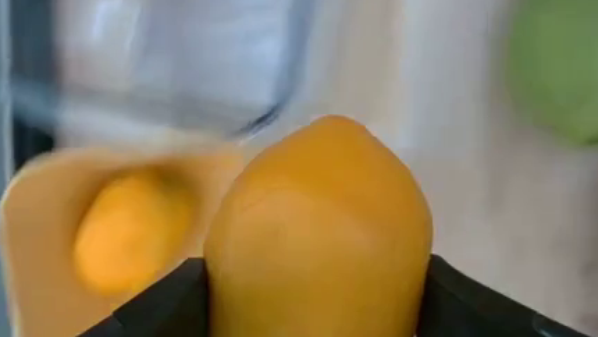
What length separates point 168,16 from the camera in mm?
278

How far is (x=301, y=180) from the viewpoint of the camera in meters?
0.087

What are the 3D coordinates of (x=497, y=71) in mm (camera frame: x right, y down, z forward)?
(97, -47, 233)

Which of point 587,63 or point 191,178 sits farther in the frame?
point 191,178

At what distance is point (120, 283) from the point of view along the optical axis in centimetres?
23.5

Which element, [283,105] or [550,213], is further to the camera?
[283,105]

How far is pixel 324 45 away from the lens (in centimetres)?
25.4

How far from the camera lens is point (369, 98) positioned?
24.8 centimetres

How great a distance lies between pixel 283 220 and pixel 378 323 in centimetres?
2.7

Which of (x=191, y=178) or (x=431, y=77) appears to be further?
(x=191, y=178)

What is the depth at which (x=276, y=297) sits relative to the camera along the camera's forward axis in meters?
0.085

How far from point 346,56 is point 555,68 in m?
0.102

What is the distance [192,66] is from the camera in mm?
274

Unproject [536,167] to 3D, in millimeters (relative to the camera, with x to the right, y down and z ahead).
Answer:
(116, 0, 228)

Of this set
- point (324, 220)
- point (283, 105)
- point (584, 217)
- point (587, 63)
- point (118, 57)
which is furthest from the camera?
point (118, 57)

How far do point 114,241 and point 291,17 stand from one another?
0.157 m

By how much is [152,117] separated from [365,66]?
0.437ft

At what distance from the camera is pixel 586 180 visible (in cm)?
22.3

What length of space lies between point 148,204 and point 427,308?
17.6 cm

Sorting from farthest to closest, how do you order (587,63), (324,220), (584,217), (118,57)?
1. (118,57)
2. (584,217)
3. (587,63)
4. (324,220)

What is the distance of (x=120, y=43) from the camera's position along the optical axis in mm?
286

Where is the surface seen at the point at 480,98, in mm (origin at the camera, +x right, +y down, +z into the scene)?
(90, -35, 235)

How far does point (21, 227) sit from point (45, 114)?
100mm
